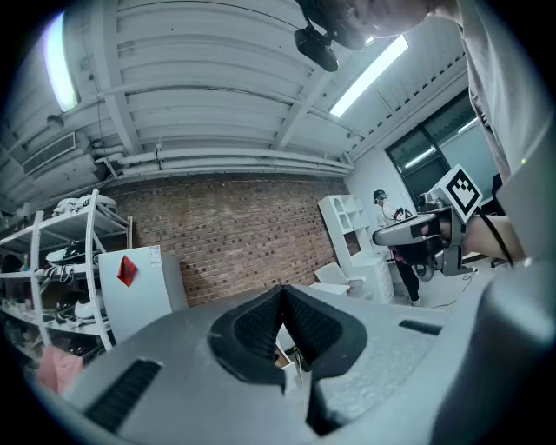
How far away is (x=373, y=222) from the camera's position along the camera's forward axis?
2.56 metres

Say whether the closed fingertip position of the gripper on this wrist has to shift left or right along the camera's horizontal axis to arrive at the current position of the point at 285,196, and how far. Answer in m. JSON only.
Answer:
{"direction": "right", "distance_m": 0.074}

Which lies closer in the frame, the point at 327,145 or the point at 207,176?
the point at 207,176

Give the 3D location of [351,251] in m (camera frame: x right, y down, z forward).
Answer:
(1.333, 0.542, 2.272)

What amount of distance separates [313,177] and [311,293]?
107.94 inches

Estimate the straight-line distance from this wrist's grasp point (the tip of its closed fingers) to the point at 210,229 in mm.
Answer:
1573

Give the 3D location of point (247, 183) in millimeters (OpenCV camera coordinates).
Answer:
(-487, -574, 1863)

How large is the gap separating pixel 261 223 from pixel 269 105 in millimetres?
1548

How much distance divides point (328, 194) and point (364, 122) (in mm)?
1589

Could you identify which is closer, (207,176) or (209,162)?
(209,162)

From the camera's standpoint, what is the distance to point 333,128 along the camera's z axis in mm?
1932

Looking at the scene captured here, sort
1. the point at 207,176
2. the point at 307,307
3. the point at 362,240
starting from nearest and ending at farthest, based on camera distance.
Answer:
the point at 307,307
the point at 207,176
the point at 362,240

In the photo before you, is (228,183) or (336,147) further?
(336,147)

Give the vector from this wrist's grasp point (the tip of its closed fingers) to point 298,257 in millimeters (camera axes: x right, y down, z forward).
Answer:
(250, 445, 1722)

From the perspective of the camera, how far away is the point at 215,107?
1.13 m

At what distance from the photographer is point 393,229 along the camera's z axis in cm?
16.5

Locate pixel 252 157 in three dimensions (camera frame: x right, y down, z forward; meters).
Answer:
(-0.385, -0.899, 1.690)

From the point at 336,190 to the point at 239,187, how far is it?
83.26 inches

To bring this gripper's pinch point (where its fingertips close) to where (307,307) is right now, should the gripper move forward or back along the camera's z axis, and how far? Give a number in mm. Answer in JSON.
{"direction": "back", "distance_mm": 34}

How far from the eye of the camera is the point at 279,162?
1898mm

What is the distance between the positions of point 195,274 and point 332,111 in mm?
2390

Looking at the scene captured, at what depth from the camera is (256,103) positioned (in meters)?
1.26

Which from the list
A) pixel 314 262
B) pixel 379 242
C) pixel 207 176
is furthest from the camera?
pixel 314 262

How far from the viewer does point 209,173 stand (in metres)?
1.66

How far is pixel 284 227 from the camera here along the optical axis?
6.210 ft

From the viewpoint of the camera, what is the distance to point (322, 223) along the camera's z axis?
7.404ft

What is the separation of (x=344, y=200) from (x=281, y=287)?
2.50 metres
